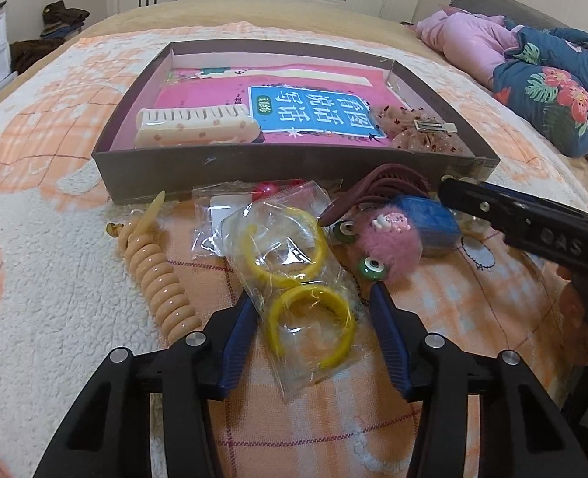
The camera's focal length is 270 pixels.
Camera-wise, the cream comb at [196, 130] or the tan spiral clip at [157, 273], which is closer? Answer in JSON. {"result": "tan spiral clip"}
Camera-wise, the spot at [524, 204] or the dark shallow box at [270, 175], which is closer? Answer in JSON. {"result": "spot at [524, 204]"}
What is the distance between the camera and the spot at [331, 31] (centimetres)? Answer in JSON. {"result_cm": 53.4}
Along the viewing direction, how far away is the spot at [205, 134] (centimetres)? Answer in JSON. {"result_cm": 13.8}
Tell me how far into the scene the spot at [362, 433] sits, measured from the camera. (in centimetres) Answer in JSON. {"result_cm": 8.5}
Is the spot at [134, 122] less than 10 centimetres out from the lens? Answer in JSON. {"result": false}
